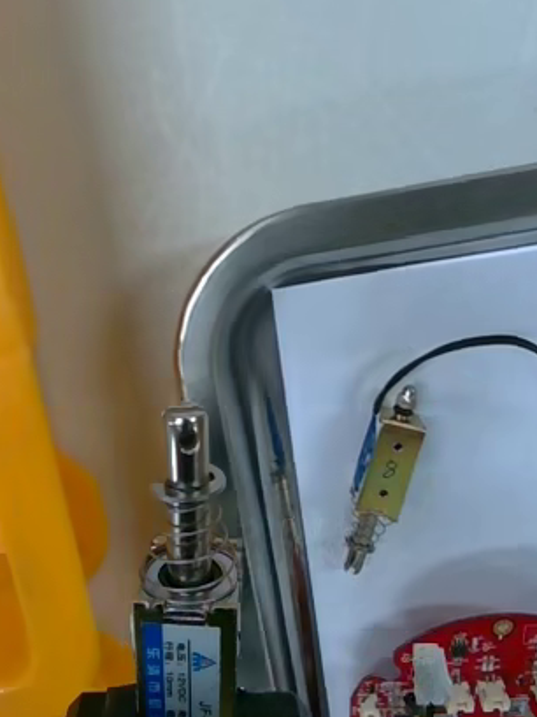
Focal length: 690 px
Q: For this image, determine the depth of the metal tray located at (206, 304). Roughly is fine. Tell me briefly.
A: The metal tray located at (206, 304) sits 7 in from the camera.
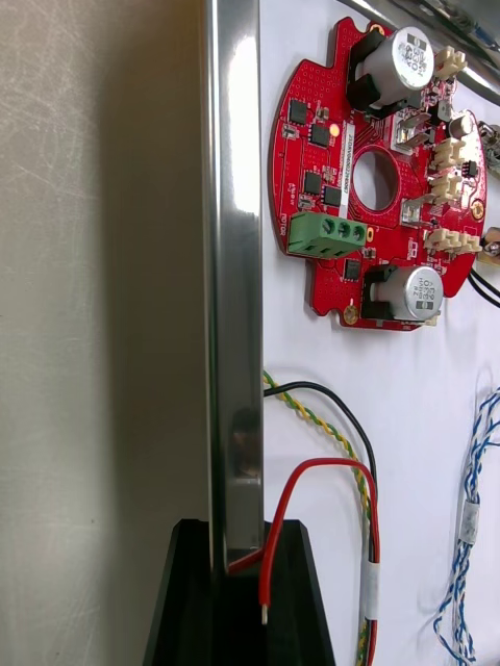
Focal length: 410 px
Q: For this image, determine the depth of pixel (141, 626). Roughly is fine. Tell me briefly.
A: Pixel (141, 626) sits 5 in from the camera.
